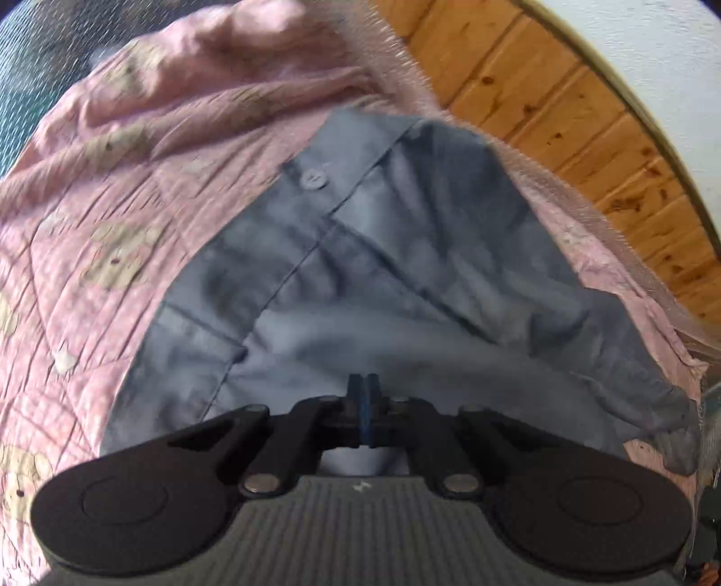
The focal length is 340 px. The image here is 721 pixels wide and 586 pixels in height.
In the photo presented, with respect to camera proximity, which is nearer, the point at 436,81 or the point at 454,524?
the point at 454,524

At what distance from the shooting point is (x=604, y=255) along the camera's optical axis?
17.37 inches

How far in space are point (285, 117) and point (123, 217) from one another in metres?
0.182

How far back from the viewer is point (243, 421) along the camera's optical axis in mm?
83

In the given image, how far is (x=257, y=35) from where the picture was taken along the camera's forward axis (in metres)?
0.217

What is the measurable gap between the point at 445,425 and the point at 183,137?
0.943 ft

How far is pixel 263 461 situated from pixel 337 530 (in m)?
0.026

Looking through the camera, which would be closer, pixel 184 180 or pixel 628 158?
pixel 184 180

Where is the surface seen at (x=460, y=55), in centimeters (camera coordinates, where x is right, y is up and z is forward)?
(11.4, 29.8, 30.1)

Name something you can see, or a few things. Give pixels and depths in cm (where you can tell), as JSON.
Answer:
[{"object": "wooden floor", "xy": [563, 112], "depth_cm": 31.7}, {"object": "grey garment", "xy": [383, 280]}, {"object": "visible button", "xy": [312, 178]}, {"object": "pink quilt", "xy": [112, 216], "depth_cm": 19.4}]

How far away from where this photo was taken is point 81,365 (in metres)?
0.156

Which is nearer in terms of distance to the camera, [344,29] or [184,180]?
[184,180]

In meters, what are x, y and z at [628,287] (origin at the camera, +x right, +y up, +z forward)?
(0.480, 0.039, 0.473)

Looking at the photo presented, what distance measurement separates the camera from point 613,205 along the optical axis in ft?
1.311

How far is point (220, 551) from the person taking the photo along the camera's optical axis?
0.040m

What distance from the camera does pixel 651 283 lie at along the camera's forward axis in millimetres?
474

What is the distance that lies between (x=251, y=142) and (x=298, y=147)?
0.045 meters

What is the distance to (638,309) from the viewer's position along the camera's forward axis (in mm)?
474
